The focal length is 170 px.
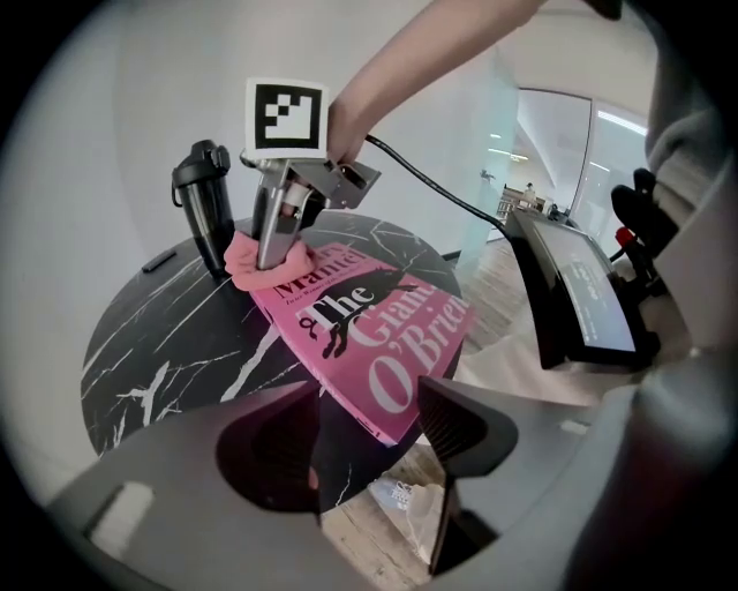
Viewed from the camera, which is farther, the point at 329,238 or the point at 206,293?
the point at 329,238

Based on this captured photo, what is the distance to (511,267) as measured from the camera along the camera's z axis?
1.840m

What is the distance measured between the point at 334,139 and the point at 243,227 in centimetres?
48.0

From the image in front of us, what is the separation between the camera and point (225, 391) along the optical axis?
0.379 feet

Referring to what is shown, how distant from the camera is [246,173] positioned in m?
0.588

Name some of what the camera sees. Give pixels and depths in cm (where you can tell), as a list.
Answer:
- tabletop (162, 346)
- book (375, 335): 14.4 cm
- dark bottle (204, 210)

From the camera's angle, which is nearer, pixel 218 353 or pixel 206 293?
pixel 218 353

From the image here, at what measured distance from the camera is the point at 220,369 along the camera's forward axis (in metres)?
0.130

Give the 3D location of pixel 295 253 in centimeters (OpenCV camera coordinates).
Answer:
(-8.3, -4.8, 18.5)

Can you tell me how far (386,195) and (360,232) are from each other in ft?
2.476

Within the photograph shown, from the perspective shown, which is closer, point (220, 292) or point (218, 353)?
point (218, 353)

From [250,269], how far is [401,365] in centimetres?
18.3

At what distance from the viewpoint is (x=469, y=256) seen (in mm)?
1778

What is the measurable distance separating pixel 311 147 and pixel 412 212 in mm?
1222

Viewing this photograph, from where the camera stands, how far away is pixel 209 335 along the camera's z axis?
0.157m

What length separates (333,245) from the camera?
0.931 ft

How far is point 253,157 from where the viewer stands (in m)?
0.092

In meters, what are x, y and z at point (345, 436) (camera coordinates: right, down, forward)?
(-0.017, 0.102, 0.104)
